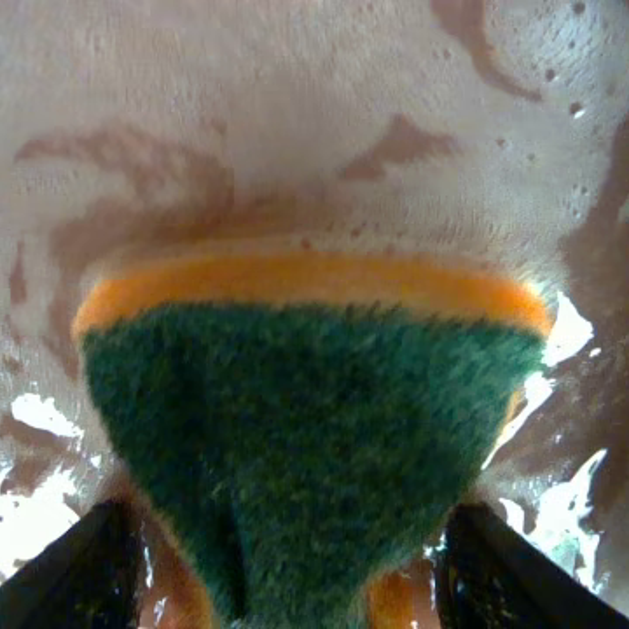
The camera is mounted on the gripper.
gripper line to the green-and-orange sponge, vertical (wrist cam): up: 3.1 cm
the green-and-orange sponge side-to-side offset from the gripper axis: right: 0.3 cm
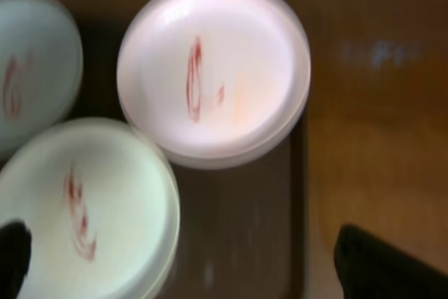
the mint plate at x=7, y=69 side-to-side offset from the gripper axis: left: 21.3 cm
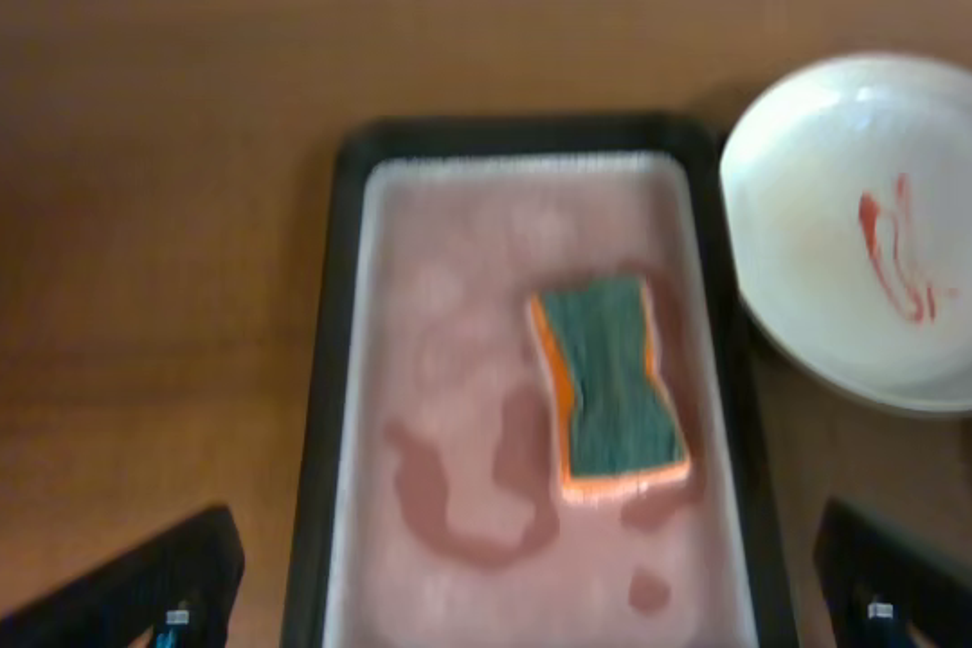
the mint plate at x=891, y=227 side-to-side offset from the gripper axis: right: 19.0 cm
